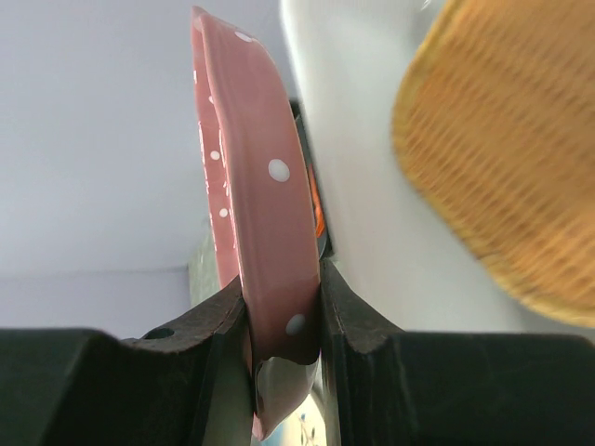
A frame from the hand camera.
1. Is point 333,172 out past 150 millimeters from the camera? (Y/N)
Y.
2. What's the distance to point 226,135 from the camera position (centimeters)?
10 centimeters.
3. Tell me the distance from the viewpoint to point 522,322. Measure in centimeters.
25 centimeters.
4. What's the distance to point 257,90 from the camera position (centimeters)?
11 centimeters.
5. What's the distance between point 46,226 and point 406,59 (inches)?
28 inches.
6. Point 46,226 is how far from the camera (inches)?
28 inches.
